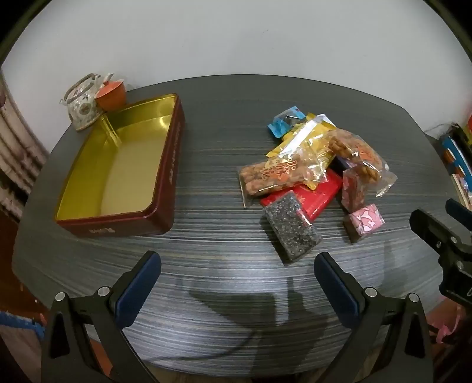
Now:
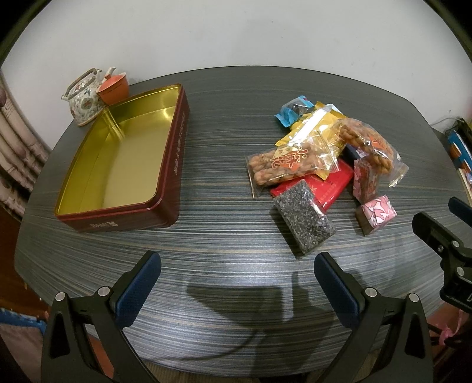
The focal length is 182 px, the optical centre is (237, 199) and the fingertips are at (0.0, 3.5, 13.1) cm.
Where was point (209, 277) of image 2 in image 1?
[203, 282]
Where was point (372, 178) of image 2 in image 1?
[360, 188]
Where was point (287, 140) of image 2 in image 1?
[278, 151]
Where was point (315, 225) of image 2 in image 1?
[302, 234]
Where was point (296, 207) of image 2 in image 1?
[284, 216]
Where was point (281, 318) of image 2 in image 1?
[274, 321]
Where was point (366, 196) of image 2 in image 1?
[354, 205]
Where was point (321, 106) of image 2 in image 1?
[312, 118]
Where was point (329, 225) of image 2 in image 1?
[315, 234]
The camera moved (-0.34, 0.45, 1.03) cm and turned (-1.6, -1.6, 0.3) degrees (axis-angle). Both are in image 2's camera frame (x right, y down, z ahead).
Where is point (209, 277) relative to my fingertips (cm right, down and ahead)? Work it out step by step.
Same point in image 1: (203, 282)
Lens distortion: small
With the camera's turn undone = (203, 282) rotated by (1.6, 1.6, -0.3) degrees = (209, 276)
Parallax in y = 276 - 277 = -1 px, too small to triangulate
Depth by eye ≈ 16.3 cm
Right of the camera ≈ -2.7 cm
Down from the camera ≈ 7.5 cm
Offset = (right, down, depth) - fingertips = (-2.7, 7.5, 16.3) - (0.0, 3.5, 13.1) = (-2.7, 4.0, 3.2) cm
Is that point where the fingertips would close? no
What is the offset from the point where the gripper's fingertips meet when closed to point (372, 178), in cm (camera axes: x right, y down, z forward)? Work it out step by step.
Same point in image 1: (360, 188)
Lens distortion: too large to triangulate
Depth by eye ≈ 15.6 cm
Right of the camera ≈ 14.5 cm
Down from the camera ≈ -2.3 cm
Offset = (right, down, depth) - fingertips = (14.5, -2.3, 15.6) - (0.0, 3.5, 13.1) = (14.5, -5.8, 2.5) cm
Is that point where the fingertips would close? no
